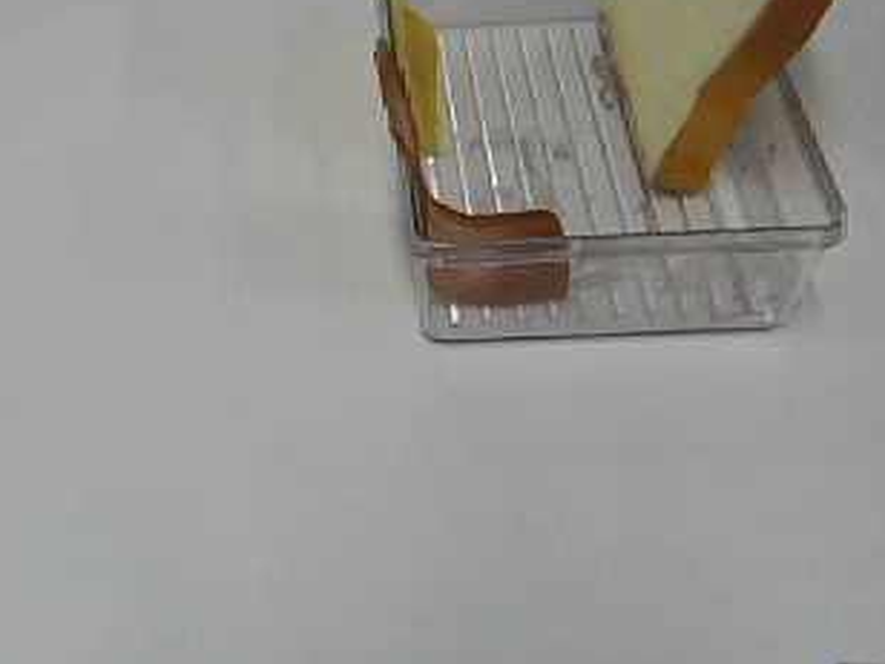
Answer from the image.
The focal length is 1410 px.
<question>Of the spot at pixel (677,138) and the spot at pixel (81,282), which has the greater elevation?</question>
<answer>The spot at pixel (677,138)</answer>
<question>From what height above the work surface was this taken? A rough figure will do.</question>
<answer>14 in</answer>
